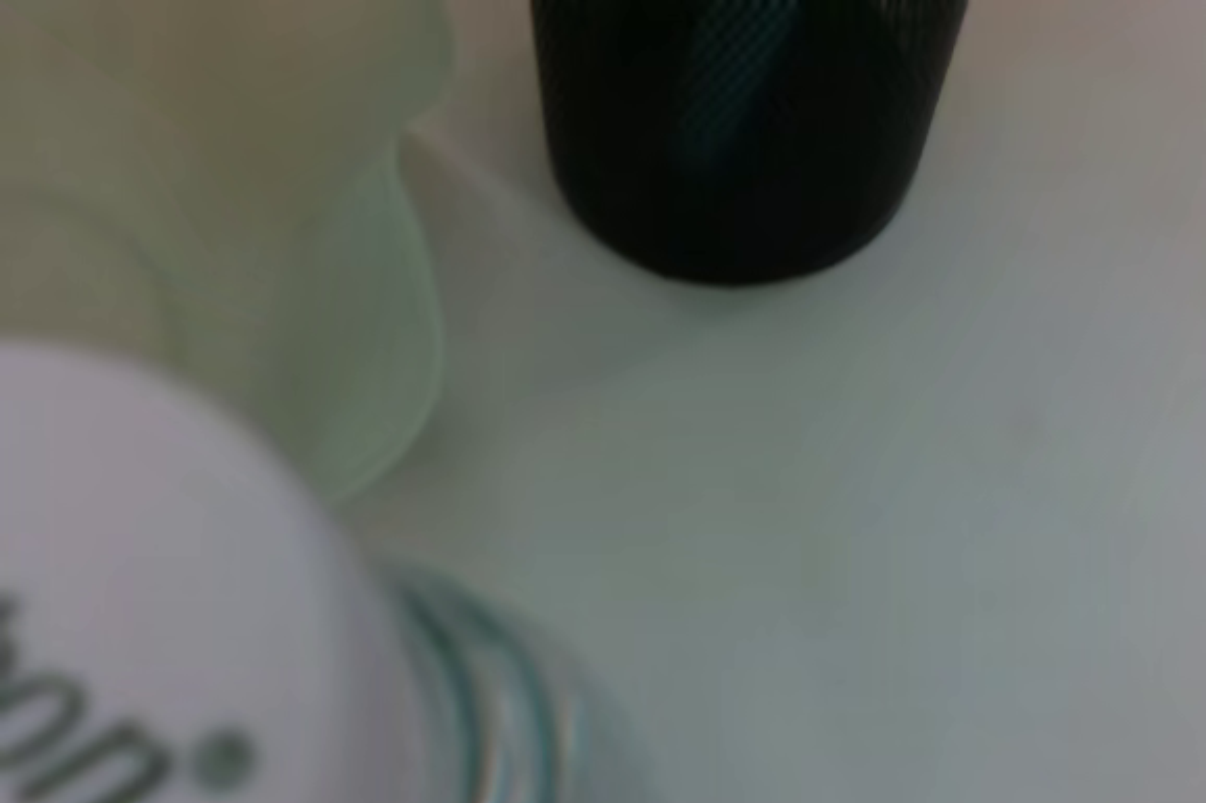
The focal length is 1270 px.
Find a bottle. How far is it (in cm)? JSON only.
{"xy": [735, 140], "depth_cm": 22.2}
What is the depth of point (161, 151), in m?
0.26
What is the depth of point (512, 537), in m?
0.24
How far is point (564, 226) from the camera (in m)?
0.26
